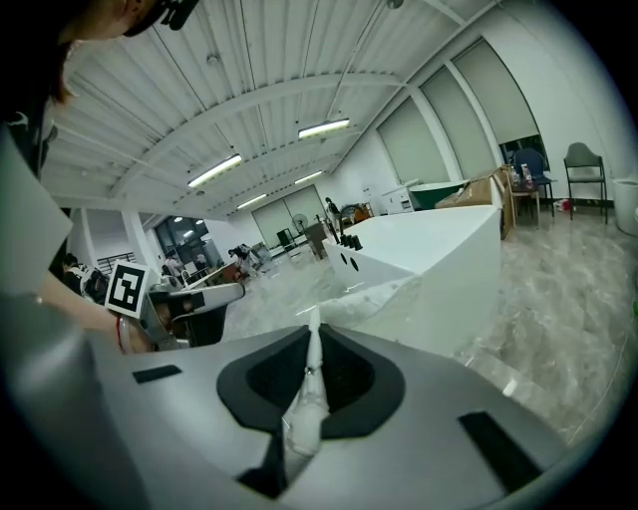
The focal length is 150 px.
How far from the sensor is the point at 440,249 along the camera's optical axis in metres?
0.46

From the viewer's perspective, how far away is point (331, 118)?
9.215ft

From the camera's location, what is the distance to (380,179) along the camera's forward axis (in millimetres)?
4218

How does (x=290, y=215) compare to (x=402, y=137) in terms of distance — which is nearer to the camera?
(x=402, y=137)

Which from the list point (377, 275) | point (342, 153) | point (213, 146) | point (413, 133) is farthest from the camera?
point (342, 153)

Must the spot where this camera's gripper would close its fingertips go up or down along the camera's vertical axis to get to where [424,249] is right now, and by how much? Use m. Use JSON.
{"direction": "up", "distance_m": 0.065}

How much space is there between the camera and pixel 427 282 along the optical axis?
0.42m

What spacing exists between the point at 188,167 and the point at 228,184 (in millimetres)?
1593

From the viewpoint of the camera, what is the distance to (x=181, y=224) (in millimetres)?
4611

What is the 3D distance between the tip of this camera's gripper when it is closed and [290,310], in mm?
1795

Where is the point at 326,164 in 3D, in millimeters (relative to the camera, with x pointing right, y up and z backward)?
(301, 3302, -5190)

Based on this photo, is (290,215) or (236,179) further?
(290,215)

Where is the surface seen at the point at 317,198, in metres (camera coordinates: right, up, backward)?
(-0.037, 2.096, -5.654)

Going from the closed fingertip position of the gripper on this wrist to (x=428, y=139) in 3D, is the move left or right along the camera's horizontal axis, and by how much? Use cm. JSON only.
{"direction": "right", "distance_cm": 232.0}

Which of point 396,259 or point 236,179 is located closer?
point 396,259

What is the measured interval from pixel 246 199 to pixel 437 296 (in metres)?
5.77

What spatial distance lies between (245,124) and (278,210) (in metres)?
3.53

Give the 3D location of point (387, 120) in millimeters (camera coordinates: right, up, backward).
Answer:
(1739, 3357, -2876)

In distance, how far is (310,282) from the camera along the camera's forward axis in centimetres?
233.0

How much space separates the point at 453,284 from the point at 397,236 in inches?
16.08

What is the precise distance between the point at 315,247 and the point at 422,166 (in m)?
3.16

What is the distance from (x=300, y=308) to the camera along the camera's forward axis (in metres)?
1.70

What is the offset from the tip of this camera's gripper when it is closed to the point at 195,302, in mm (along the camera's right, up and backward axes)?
(-141, -7, -42)

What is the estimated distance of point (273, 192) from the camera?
5317mm

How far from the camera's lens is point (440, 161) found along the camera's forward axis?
2360 millimetres

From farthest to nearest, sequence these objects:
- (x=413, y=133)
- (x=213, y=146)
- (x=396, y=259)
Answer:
(x=413, y=133), (x=213, y=146), (x=396, y=259)

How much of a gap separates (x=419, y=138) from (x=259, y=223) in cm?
546.7
